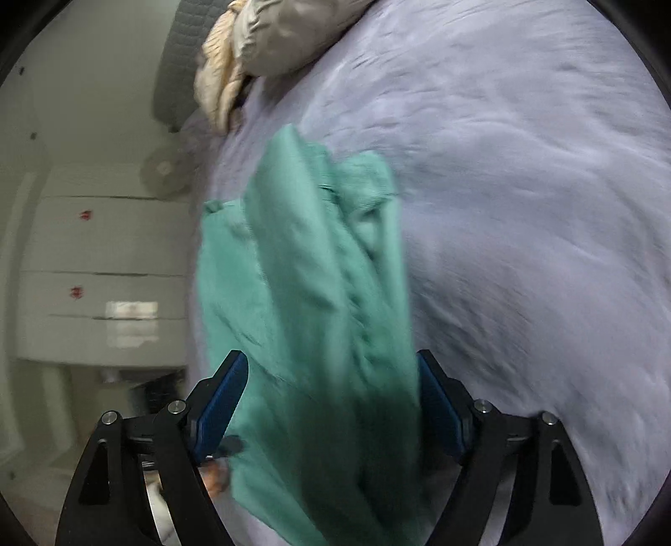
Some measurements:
Operator: I'd like the distance from the camera to the beige cloth at pixel (x=218, y=80). Use cm.
Robot: I'd estimate 44.7cm.
Operator: What's the camera depth reading for the point at (x=132, y=305), in cm?
Robot: I'd say 175.0cm.
Operator: In this picture, how far from the camera is the point at (x=391, y=483), in cm?
Robot: 9.3cm from the camera.
Operator: Which lies at the greater depth: the point at (x=404, y=95) or the point at (x=300, y=125)?
Robot: The point at (x=300, y=125) is further.
Operator: At what distance from the camera does the point at (x=421, y=250) appear, in cm?
Robot: It's roughly 10.2cm from the lens.
